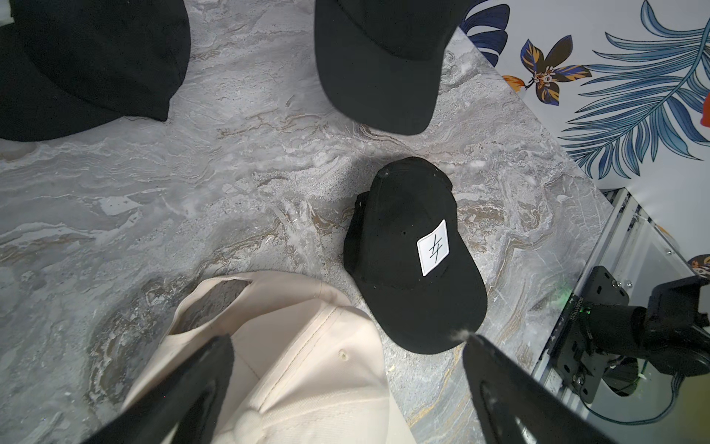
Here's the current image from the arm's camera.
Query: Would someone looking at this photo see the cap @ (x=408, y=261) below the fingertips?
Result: no
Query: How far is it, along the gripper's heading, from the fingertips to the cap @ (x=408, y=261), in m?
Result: 0.158
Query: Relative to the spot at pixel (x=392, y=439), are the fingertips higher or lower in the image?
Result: higher
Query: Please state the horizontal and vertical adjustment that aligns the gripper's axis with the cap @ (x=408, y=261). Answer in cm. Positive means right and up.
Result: (+6.4, -8.3)
